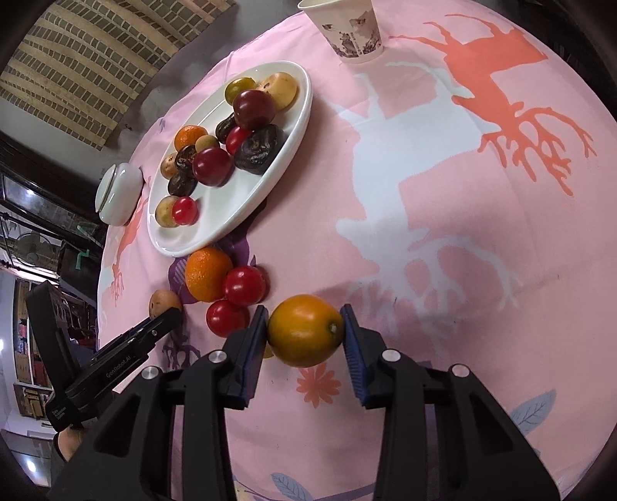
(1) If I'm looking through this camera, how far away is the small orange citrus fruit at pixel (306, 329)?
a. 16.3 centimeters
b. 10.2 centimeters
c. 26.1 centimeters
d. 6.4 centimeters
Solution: b
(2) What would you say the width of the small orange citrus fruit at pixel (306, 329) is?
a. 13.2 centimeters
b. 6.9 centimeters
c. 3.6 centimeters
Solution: c
